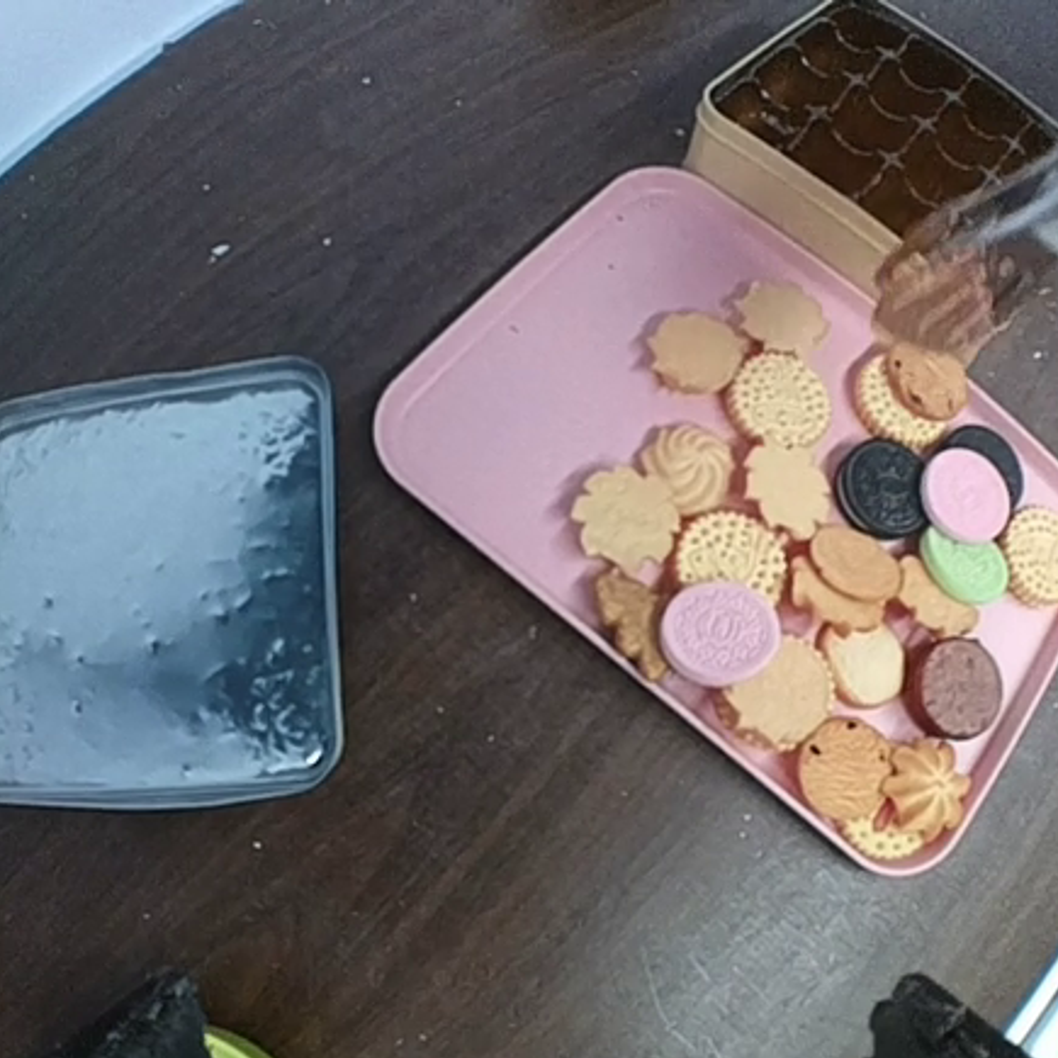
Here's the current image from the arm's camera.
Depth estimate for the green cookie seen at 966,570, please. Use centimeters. 32.0cm.
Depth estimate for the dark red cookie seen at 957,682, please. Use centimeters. 31.1cm.
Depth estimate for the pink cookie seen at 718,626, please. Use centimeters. 30.1cm.
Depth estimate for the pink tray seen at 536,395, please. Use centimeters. 34.7cm.
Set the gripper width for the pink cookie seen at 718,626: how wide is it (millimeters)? 45mm.
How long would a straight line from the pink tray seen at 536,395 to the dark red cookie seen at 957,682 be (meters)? 0.218m.
